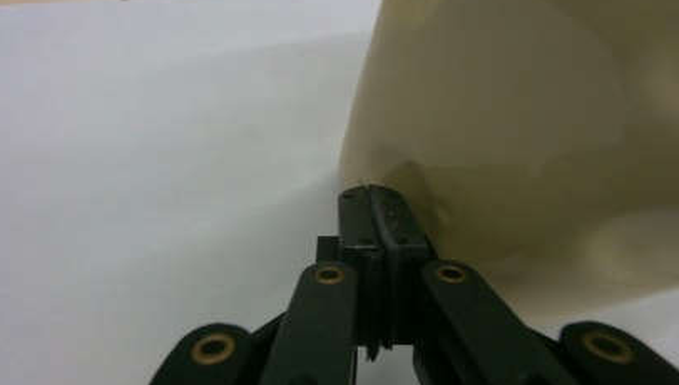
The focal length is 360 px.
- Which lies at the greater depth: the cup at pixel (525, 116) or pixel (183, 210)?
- Pixel (183, 210)
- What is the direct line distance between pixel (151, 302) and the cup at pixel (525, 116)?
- 118 mm
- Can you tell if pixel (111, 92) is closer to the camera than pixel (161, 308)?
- No
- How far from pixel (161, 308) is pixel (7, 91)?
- 116 mm
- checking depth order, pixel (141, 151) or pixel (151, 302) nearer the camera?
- Pixel (151, 302)
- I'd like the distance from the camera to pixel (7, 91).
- 147 mm
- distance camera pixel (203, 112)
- 159 mm
